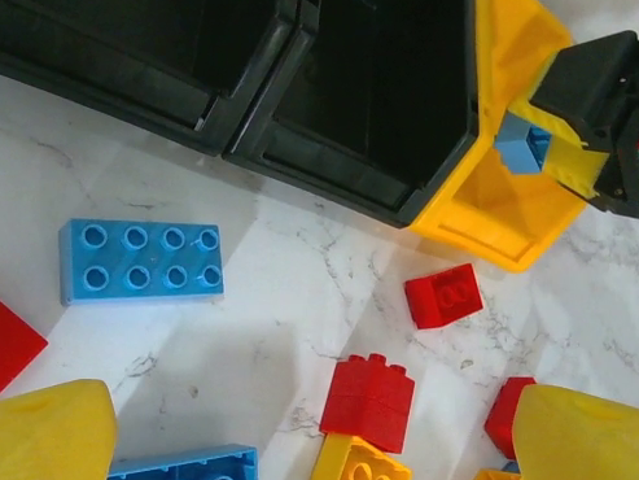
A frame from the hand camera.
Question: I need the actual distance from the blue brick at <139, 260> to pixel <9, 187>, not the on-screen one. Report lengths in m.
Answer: 0.058

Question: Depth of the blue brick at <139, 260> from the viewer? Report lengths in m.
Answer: 0.202

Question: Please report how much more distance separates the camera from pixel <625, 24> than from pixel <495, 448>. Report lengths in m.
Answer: 0.226

